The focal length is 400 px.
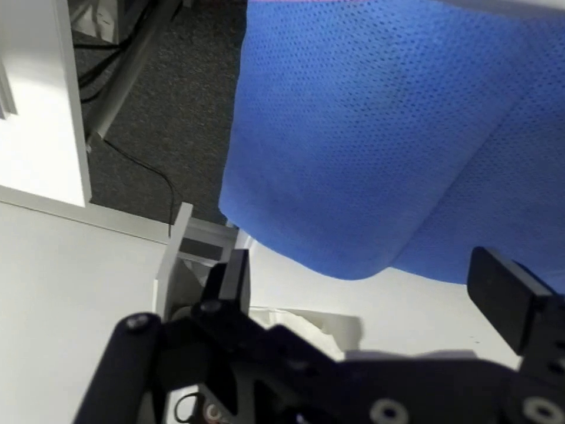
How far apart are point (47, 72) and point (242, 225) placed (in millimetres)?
293

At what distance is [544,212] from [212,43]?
1144mm

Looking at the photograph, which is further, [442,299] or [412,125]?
[442,299]

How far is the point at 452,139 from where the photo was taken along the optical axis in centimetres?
23.9

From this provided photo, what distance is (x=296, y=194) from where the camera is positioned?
30.5 cm

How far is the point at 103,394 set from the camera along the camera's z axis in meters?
0.082

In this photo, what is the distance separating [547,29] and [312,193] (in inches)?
6.45

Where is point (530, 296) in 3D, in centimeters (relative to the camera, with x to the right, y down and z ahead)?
(7.3, 2.5, 11.9)

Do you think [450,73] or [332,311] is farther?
[332,311]

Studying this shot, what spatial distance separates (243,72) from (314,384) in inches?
8.26

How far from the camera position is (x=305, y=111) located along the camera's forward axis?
24.7 centimetres

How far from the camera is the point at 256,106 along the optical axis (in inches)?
10.23

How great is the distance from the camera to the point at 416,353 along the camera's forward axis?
57.0 centimetres

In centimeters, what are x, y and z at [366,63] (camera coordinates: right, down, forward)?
(4.4, -7.9, 21.3)

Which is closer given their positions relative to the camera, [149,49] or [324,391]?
[324,391]

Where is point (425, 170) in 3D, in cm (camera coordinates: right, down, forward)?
(9.2, -2.7, 25.9)

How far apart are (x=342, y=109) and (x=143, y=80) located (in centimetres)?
130.1

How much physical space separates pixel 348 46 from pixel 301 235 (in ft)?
0.550

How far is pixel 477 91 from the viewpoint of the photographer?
212 mm

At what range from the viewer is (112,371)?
8.9 cm

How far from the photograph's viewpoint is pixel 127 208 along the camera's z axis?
200.2 centimetres

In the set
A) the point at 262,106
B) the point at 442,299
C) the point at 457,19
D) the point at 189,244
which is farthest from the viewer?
the point at 189,244

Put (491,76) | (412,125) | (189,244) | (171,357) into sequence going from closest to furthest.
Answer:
(171,357) → (491,76) → (412,125) → (189,244)
